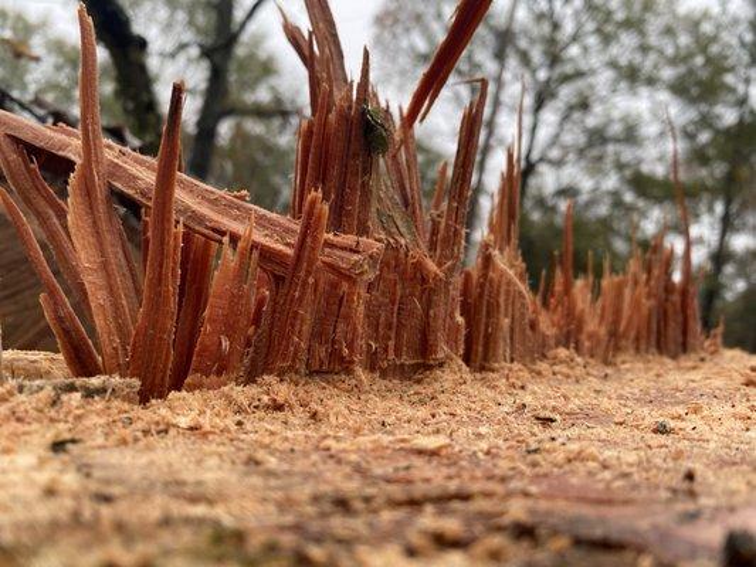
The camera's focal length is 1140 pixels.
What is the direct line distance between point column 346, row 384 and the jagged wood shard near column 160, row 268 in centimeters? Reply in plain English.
In the real scene, point column 346, row 384 and the jagged wood shard near column 160, row 268 are separated by 11.6 centimetres, point to point.

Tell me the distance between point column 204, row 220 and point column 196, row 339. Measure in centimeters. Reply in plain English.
Point column 204, row 220 and point column 196, row 339 are 5.3 centimetres apart.

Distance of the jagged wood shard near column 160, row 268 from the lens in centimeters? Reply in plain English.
Measured from the camera, the jagged wood shard near column 160, row 268 is 44.8 centimetres away.

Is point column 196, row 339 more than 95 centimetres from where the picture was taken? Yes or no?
No

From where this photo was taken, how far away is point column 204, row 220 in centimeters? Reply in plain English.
Seen from the camera, point column 204, row 220 lies at a depth of 49.9 centimetres.

